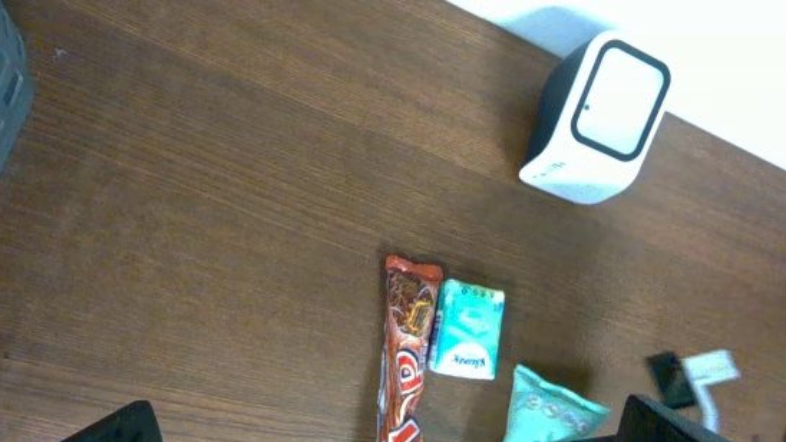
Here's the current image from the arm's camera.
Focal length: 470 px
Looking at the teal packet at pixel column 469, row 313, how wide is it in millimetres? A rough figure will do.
Approx. 53 mm.

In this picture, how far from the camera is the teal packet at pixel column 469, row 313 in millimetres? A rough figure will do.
Approx. 378 mm.

